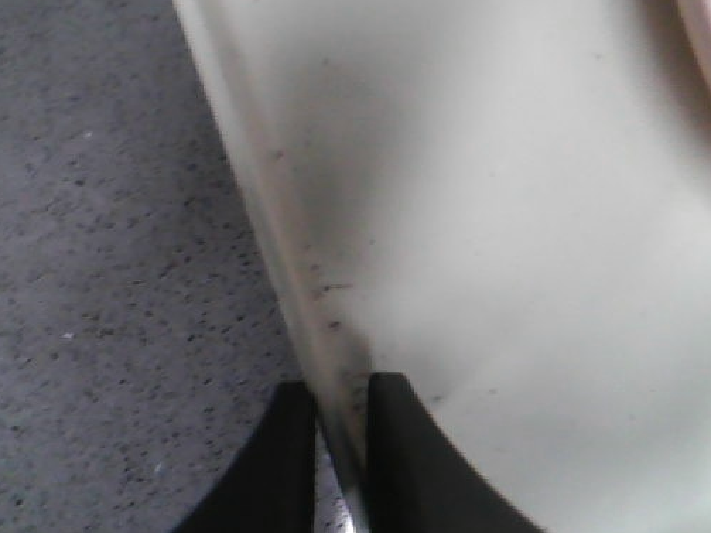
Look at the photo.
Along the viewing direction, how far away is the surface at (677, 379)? Somewhere near 14.1 cm.
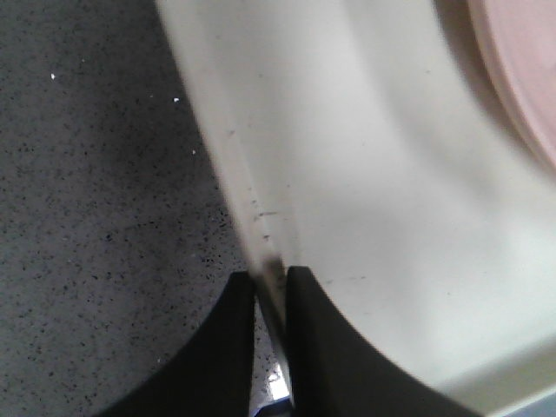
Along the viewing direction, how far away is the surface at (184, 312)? Somewhere near 27.5 cm.
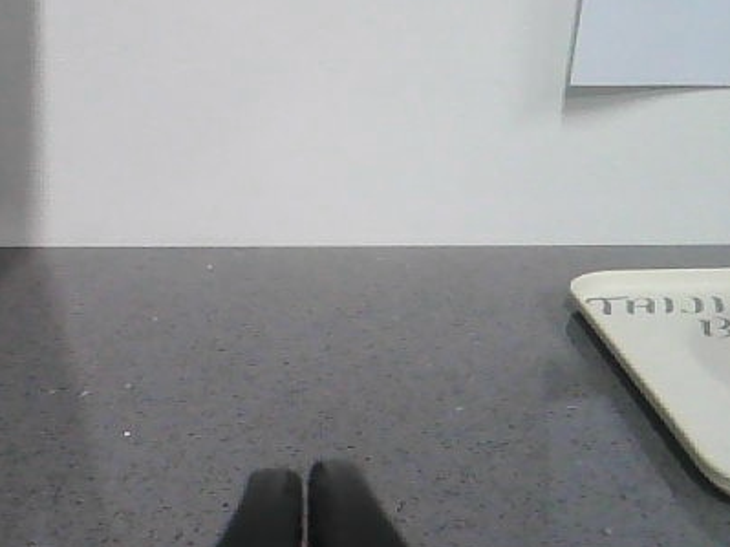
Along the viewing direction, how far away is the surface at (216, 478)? Somewhere near 36.3 cm.
